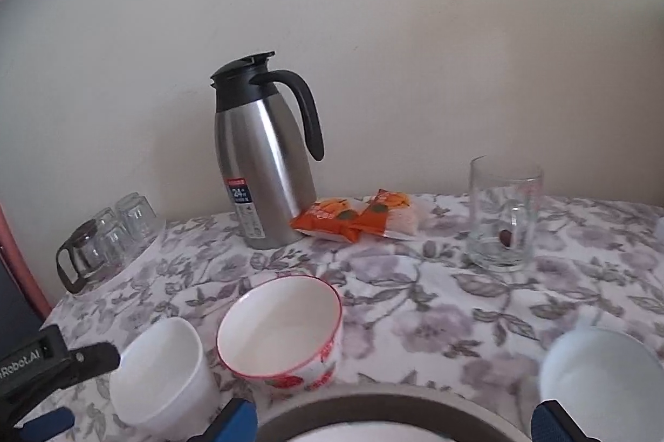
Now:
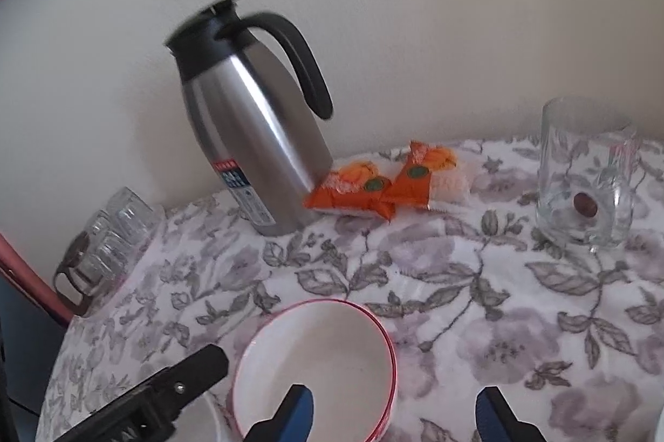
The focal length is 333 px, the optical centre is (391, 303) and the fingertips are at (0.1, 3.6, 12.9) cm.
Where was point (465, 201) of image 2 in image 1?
[412, 232]
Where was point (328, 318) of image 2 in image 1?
[297, 292]
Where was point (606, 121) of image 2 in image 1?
[523, 172]
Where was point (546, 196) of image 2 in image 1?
[475, 232]
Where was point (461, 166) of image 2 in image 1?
[413, 207]
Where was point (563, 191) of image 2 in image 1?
[492, 231]
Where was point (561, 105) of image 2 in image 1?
[487, 160]
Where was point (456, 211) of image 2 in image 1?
[404, 239]
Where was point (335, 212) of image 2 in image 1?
[313, 234]
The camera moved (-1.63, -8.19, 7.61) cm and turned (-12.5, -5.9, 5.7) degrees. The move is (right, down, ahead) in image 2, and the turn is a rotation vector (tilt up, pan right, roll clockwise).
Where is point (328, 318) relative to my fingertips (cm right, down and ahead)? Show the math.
In image 1: (297, 292)
Lens distortion: small
With the camera's turn undone = (297, 292) rotated by (12.5, 5.9, -5.7) degrees = (327, 227)
Shift in y = 227 - 318 = -91 px
Pixels from centre = 227 - 303 = -76 px
Depth = (focal length × move down - pixels from centre × move ahead) / shift = (333 × (-8.19) - (-76) × 7.61) / (-91) = (-2727.27 - (-578.36)) / (-91) = -2148.91 / (-91) = 23.6 cm
Right of the camera = (x - centre x) × depth / focal length = (328 - 391) × 23.6 / 333 = -4.5 cm
Down from the camera = (y - centre y) × depth / focal length = (318 - 303) × 23.6 / 333 = 1.1 cm
From the fingertips = (right, down, depth) - fingertips = (-4.5, 1.1, 23.6) - (0.1, 3.6, 12.9) = (-4.6, -2.5, 10.7) cm
If I closed now, would that point be between the fingertips? no
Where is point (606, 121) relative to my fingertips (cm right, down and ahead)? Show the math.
In image 1: (523, 172)
Lens distortion: too large to triangulate
Depth by eye ≈ 18.9 cm
Right of the camera ≈ 16.7 cm
Down from the camera ≈ -14.2 cm
From the fingertips = (right, down, depth) - fingertips = (16.7, -14.2, 18.9) - (0.1, 3.6, 12.9) = (16.6, -17.8, 6.0) cm
If I closed now, would that point be between the fingertips? no
